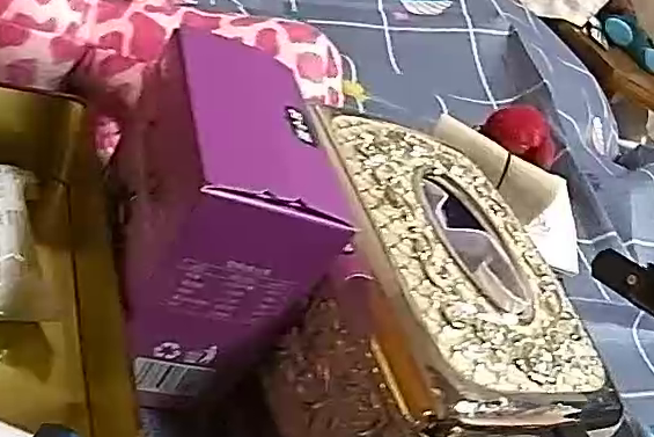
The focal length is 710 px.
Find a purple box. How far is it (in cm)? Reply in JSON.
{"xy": [230, 215], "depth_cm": 22.0}
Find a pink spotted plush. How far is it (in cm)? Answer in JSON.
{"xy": [51, 6], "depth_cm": 31.8}
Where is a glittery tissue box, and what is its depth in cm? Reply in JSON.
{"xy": [445, 307], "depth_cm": 24.3}
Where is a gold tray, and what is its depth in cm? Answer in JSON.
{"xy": [109, 354], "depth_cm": 24.6}
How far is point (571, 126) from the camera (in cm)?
79.5
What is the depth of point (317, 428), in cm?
25.3
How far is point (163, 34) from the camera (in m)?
0.340
